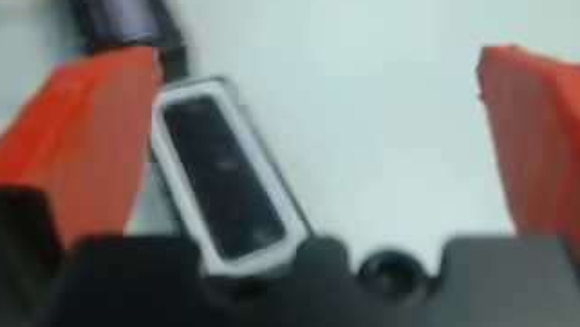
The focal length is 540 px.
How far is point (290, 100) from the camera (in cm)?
28.9
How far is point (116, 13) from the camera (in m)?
0.281
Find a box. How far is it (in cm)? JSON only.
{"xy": [255, 253], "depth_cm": 20.4}
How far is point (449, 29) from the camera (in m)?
0.347
